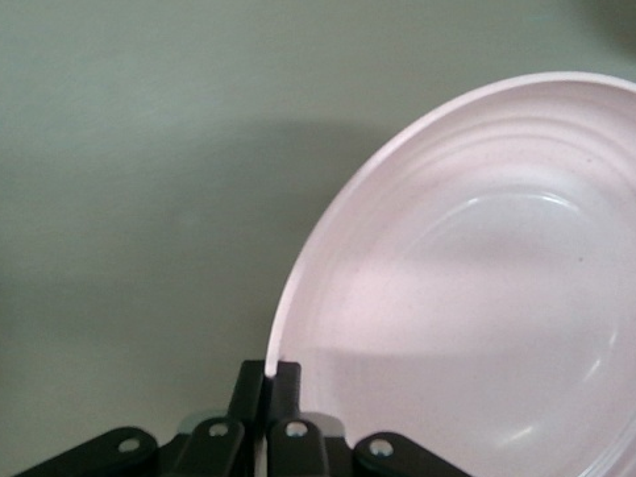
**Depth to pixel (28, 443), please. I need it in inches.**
12.4 inches

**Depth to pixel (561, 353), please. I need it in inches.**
7.6 inches

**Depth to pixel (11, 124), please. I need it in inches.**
11.1 inches

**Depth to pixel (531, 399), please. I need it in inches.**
7.7 inches

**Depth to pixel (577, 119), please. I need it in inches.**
6.2 inches

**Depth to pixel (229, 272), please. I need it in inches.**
11.7 inches

